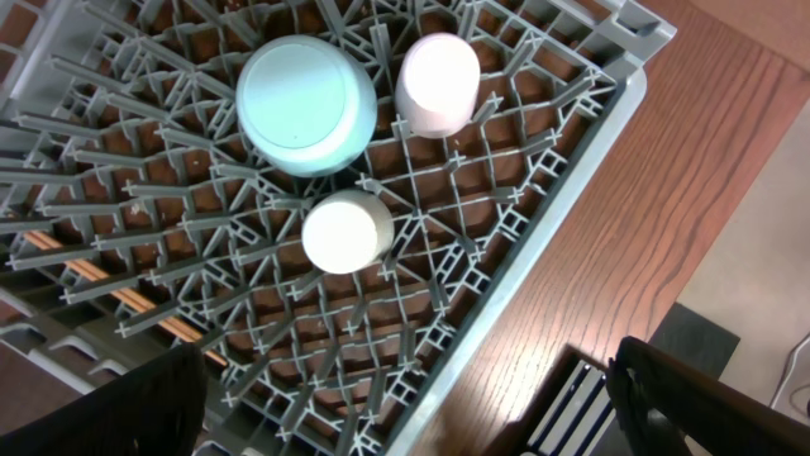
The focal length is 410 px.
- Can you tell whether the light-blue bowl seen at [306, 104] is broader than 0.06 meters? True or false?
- true
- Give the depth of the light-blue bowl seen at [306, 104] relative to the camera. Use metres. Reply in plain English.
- 0.319 meters or so.
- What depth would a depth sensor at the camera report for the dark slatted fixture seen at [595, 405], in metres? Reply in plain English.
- The camera is 0.414 meters from the dark slatted fixture seen at [595, 405].
